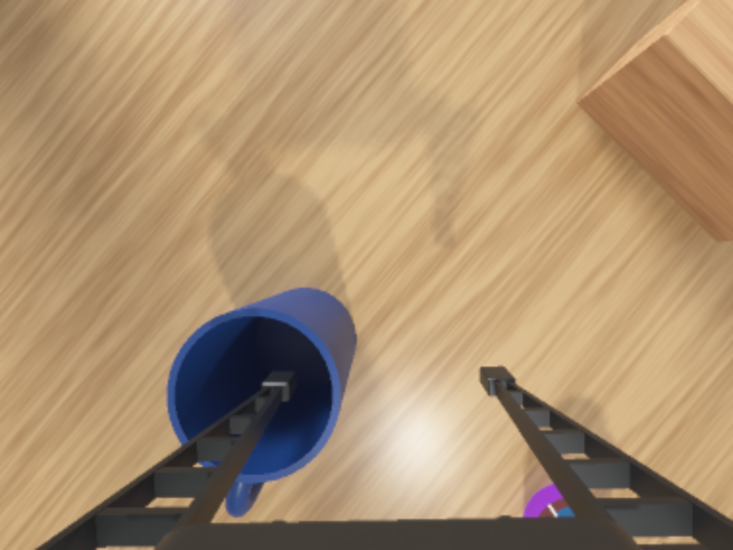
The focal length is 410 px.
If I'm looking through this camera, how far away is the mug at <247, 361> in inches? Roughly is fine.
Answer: about 10 in
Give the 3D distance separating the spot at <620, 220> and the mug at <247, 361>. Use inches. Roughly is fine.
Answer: about 10 in
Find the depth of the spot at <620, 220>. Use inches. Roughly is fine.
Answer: about 10 in
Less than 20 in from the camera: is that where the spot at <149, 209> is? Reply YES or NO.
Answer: YES
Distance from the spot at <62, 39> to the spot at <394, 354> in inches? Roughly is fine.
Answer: about 11 in
